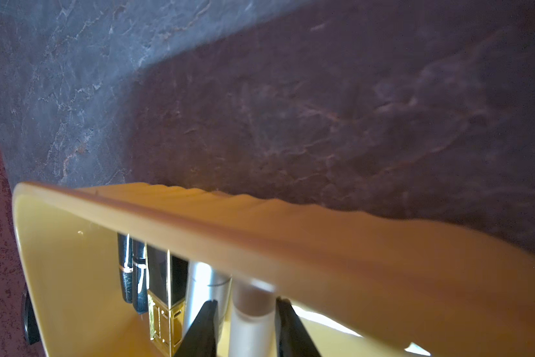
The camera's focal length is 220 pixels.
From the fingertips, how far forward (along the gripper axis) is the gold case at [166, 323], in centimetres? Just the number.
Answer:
2.0
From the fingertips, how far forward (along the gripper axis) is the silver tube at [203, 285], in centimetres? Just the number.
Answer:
1.2
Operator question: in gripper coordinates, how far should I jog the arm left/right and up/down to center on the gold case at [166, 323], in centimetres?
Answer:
4.7 left, 3.6 down
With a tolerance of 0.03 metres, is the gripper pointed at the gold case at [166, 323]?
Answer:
no
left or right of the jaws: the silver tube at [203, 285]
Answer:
left
